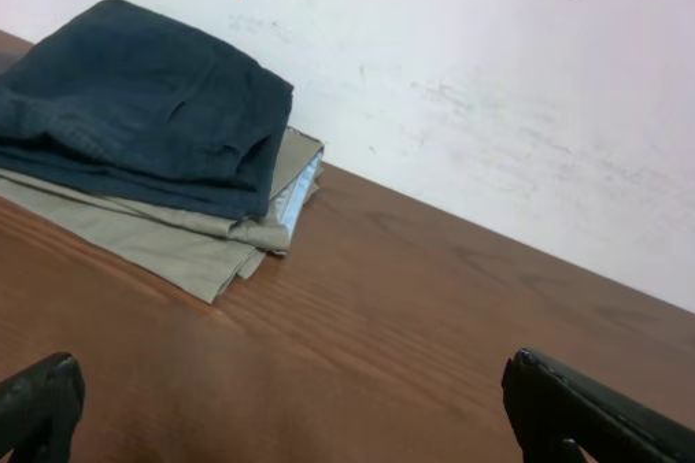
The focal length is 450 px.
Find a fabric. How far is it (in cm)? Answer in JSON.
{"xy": [135, 113], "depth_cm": 41.8}
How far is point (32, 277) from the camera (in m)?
0.300
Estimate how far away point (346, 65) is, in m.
0.552
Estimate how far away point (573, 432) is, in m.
0.072
